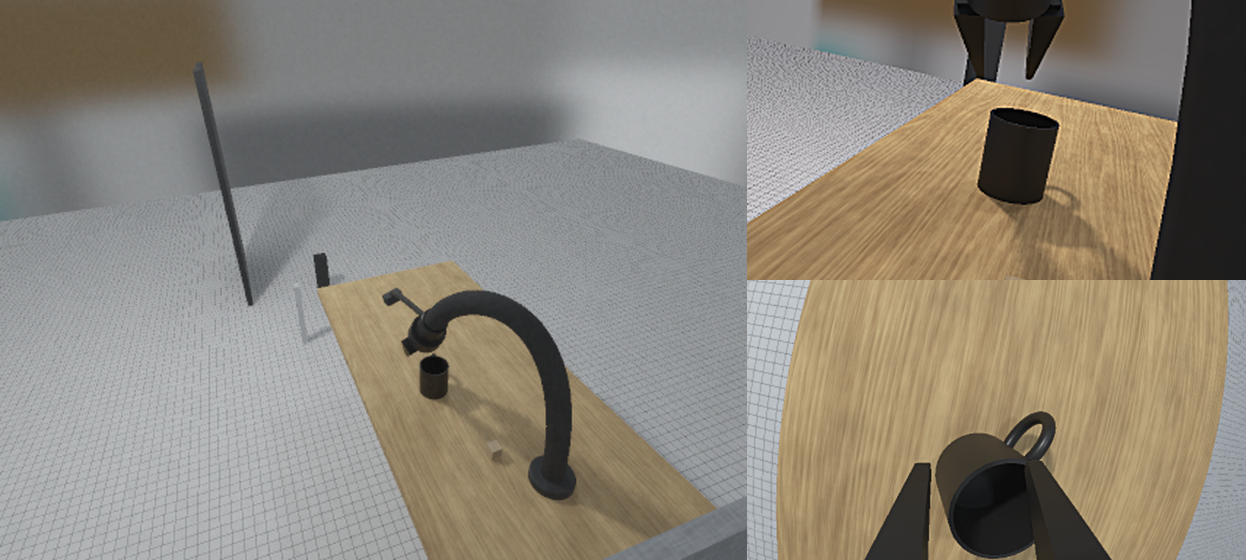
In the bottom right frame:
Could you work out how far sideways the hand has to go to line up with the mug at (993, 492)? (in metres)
From here, 0.021 m to the right.

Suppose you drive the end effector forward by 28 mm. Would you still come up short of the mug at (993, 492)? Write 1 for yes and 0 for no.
1

